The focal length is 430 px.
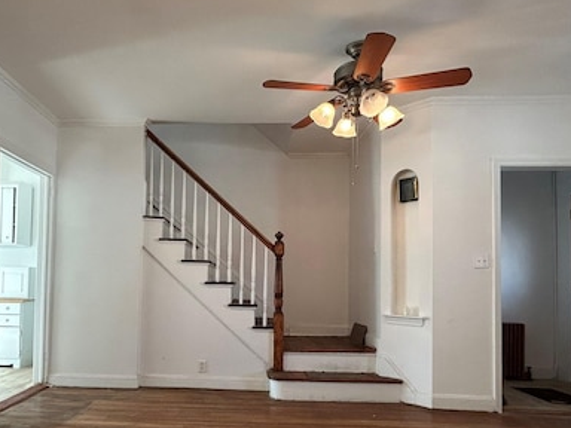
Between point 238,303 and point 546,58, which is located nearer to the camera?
point 546,58

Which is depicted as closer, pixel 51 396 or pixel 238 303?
pixel 51 396

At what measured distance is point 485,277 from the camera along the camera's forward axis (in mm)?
4250

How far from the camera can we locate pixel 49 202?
4.35 metres

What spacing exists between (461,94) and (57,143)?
4082 millimetres

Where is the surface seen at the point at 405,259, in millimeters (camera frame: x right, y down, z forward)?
(1213, 503, 4739)

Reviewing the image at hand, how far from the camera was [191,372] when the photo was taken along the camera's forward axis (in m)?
4.41

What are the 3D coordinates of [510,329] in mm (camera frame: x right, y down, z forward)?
(2748, 1475, 5729)

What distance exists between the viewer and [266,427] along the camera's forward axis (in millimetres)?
3268

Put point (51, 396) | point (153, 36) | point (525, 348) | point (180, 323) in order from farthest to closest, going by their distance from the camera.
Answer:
point (525, 348) > point (180, 323) > point (51, 396) > point (153, 36)

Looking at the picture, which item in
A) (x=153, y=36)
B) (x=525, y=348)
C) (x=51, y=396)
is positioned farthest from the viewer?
(x=525, y=348)

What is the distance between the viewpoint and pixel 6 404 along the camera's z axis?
335cm

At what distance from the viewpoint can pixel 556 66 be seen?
3.91 m

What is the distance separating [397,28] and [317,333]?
404 cm

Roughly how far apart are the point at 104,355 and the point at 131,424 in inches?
52.5

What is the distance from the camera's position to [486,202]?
4375 mm

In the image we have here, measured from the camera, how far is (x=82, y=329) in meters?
4.25

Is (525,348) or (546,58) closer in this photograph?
(546,58)

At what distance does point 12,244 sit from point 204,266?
2.96m

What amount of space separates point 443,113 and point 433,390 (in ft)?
8.43

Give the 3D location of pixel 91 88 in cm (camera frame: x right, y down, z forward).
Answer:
(-177, -113, 385)

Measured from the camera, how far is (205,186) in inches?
189

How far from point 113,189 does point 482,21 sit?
3.52m
